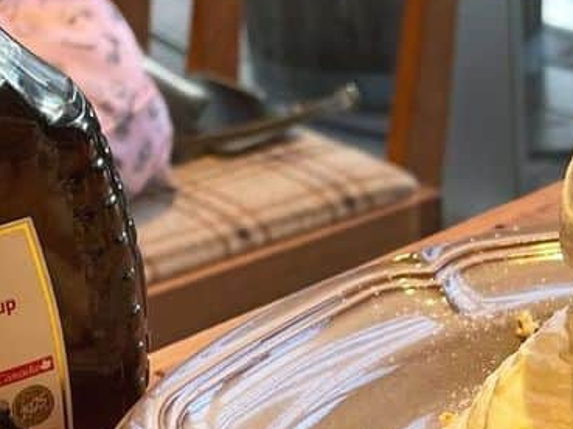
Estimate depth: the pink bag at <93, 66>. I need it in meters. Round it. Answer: 1.77 meters
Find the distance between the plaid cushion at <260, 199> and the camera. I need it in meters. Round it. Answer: 1.93 meters
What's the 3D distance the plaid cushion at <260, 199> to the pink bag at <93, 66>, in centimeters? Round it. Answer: 21 centimeters
